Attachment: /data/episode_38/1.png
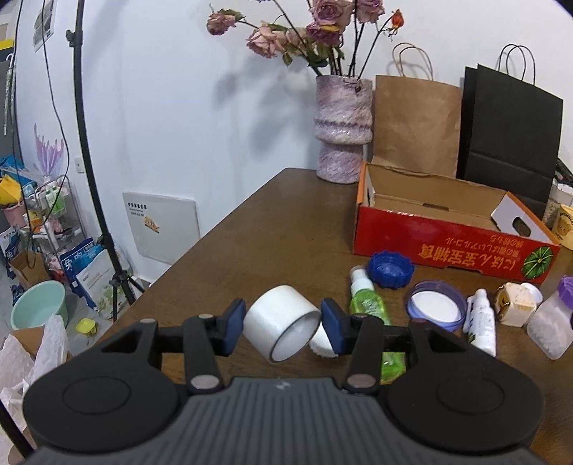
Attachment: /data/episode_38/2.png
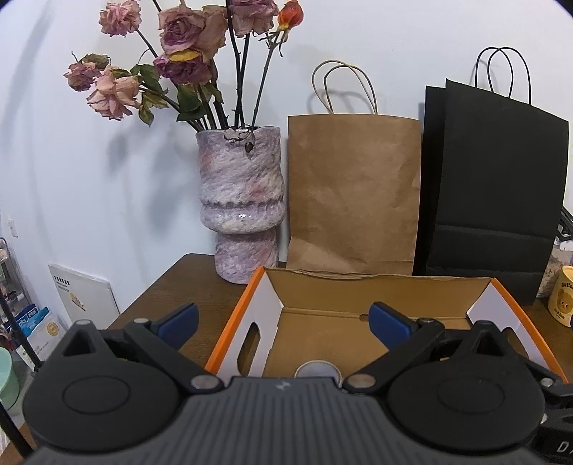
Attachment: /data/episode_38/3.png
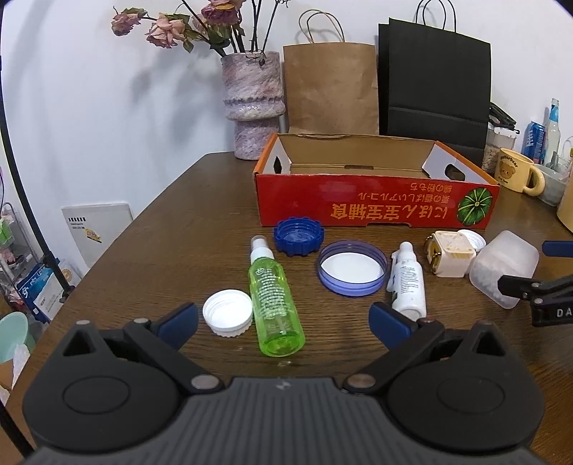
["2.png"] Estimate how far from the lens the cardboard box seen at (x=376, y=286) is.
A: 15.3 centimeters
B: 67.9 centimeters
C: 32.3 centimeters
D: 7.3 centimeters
C
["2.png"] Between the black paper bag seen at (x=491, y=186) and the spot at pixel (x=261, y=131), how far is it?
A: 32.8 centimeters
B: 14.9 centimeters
A
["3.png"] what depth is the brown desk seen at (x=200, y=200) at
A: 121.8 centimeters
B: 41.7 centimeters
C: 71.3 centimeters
B
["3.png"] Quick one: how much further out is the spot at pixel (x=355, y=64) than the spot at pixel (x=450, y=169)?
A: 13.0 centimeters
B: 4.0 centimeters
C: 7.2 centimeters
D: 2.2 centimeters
C
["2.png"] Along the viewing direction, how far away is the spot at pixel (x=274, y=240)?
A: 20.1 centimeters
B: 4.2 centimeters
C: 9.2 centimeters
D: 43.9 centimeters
D
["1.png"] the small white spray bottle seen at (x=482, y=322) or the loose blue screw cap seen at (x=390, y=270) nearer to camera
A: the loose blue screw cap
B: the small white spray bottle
B
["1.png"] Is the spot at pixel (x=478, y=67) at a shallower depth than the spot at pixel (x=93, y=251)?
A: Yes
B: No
A
